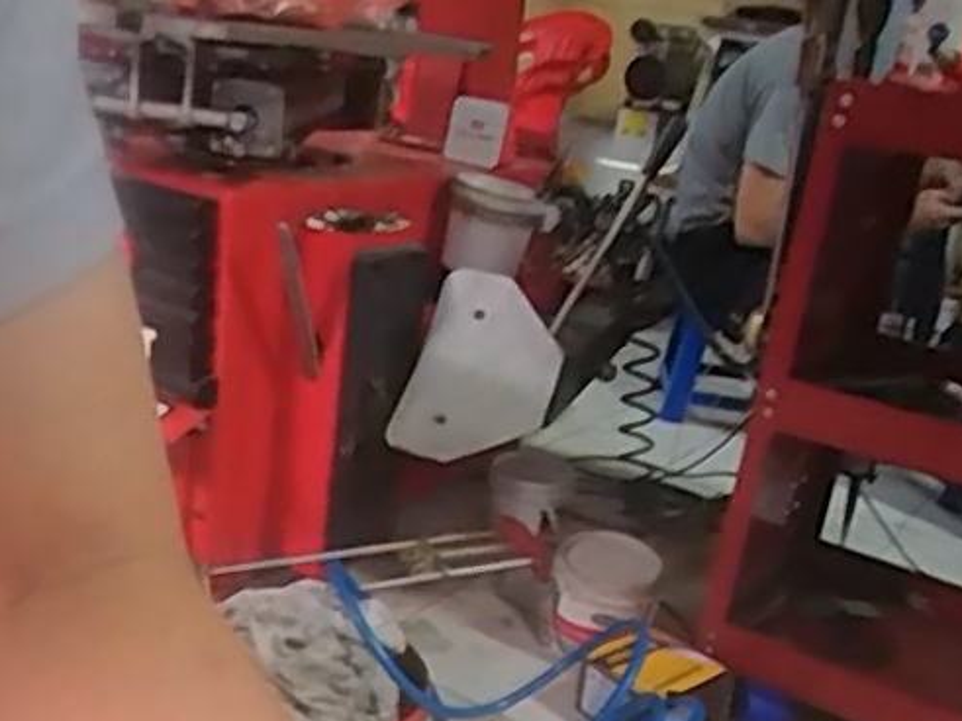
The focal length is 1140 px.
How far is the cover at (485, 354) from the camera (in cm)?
132.0
